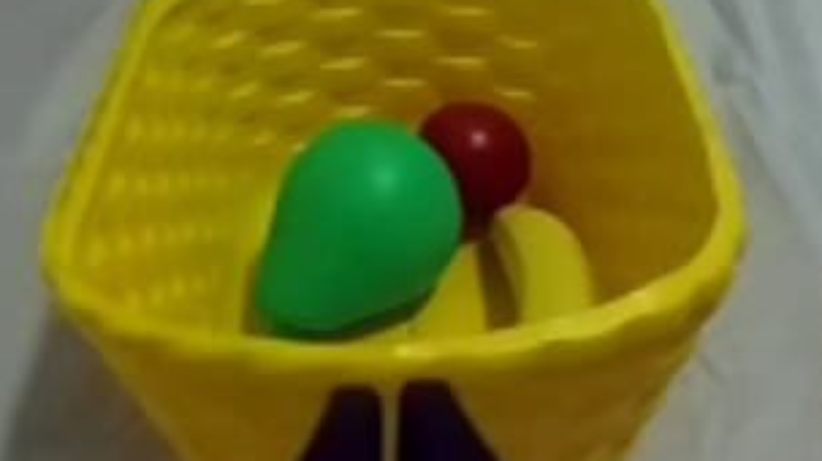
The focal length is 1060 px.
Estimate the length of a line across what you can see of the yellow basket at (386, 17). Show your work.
True size ≈ 18.9 cm
Opposite edges: (50, 216), (741, 216)
Size in pixels = 741 − 50 = 691 px
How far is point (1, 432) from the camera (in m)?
0.370
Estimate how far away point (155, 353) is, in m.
0.237
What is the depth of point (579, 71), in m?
0.396
